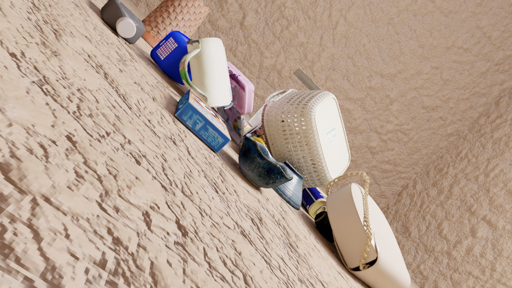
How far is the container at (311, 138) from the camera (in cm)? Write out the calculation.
Opposite edges: (306, 90), (306, 187)
True size ~ 23.2 cm
Apparent size = 187 - 90 = 97 px
Focal length ~ 370 px
Depth = focal length * true size / apparent size = 370 * 23.2 / 97 = 88.5 cm
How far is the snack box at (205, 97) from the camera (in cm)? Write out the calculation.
Opposite edges: (192, 84), (217, 108)
True size ~ 10.7 cm
Apparent size = sqrt((217 - 192)**2 + (108 - 84)**2) = 35 px
Depth = focal length * true size / apparent size = 370 * 10.7 / 35 = 113.1 cm
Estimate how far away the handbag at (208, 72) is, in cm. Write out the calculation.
Opposite edges: (212, 37), (212, 107)
True size ~ 14.5 cm
Apparent size = 107 - 37 = 70 px
Depth = focal length * true size / apparent size = 370 * 14.5 / 70 = 76.6 cm
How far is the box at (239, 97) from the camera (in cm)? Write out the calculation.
Opposite edges: (227, 62), (238, 143)
True size ~ 20.1 cm
Apparent size = sqrt((238 - 227)**2 + (143 - 62)**2) = 82 px
Depth = focal length * true size / apparent size = 370 * 20.1 / 82 = 90.7 cm
